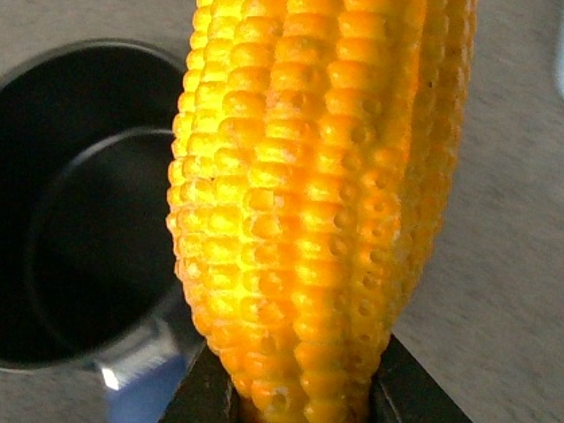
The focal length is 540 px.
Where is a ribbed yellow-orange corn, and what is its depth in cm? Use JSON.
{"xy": [325, 85], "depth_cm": 7.5}
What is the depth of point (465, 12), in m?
0.09
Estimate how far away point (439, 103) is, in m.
0.08
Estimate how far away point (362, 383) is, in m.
0.08
